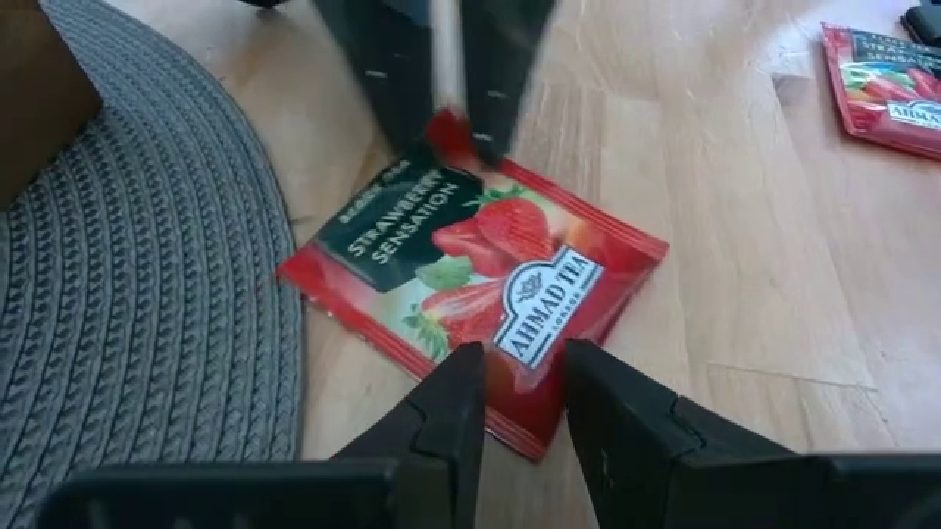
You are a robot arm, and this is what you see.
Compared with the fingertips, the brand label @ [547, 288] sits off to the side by 0.01 m right.
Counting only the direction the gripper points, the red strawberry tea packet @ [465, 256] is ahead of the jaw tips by 0.03 m.
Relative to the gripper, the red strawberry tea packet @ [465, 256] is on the left.
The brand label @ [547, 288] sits 0.13 m from the camera.
